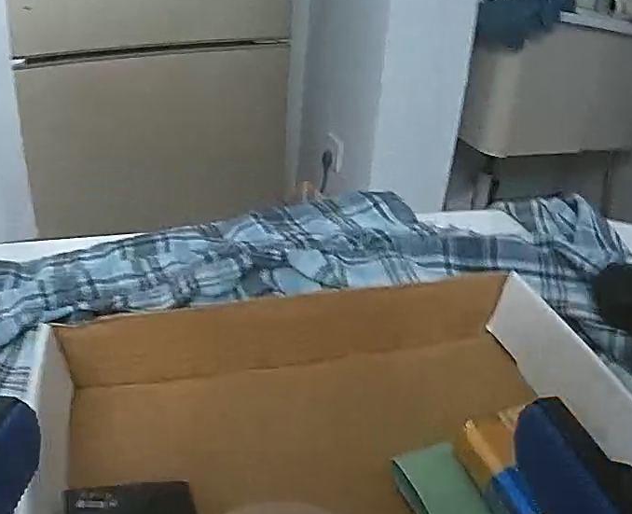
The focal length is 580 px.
Compute the depth of the open cardboard box at 557,344 in camera coordinates. A rough figure will do.
Answer: 27 cm.
